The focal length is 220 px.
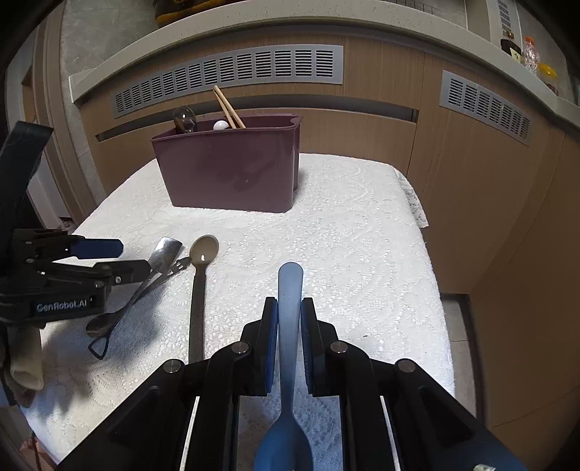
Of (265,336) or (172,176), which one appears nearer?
(265,336)

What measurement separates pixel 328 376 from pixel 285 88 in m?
0.43

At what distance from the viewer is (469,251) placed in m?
0.49

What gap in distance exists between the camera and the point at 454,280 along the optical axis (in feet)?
1.89

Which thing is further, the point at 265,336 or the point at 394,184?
the point at 394,184

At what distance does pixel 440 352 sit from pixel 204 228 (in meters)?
0.27

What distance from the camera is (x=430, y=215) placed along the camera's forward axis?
1.485ft

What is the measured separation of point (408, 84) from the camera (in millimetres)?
280

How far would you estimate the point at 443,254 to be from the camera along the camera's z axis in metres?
0.52

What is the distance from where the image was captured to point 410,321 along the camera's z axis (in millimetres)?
156

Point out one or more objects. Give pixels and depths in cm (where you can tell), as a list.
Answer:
- maroon utensil holder (228, 170): 23.5 cm
- blue spoon (290, 280): 12.8 cm
- white lace cloth (344, 236)

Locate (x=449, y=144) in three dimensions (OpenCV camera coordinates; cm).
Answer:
(32.6, -20.7, 33.0)

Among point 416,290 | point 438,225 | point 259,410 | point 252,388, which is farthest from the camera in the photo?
point 438,225

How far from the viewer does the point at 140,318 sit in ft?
0.52

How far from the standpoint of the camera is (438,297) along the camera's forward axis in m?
0.17

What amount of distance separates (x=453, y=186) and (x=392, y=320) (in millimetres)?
414

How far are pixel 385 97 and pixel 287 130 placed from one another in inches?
10.34

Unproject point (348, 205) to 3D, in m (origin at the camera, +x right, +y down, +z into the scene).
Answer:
(0.077, -0.051, 0.276)
